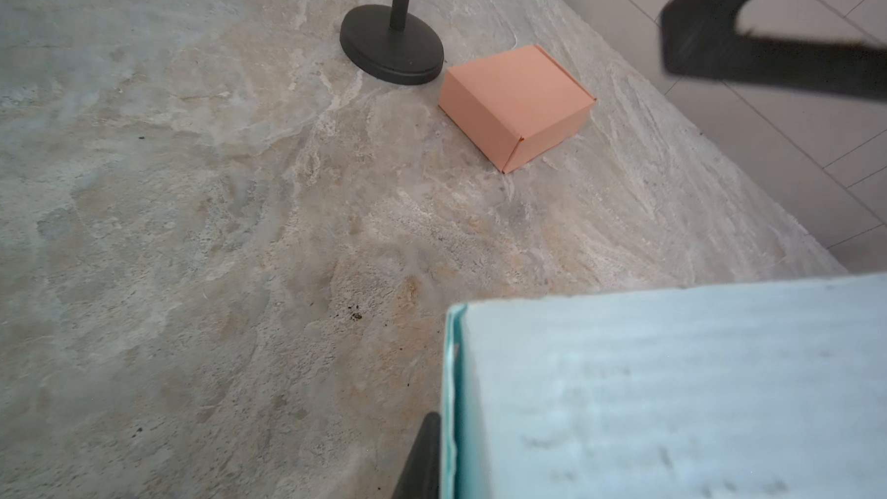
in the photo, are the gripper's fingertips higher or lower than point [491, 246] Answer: lower
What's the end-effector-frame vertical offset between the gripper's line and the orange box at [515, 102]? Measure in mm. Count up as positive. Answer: 54
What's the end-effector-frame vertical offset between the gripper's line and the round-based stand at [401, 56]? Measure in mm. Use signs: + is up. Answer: 92
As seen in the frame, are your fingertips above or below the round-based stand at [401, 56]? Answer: below
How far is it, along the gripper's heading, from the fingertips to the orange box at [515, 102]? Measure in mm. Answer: 286
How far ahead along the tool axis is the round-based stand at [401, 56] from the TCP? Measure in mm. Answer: 335
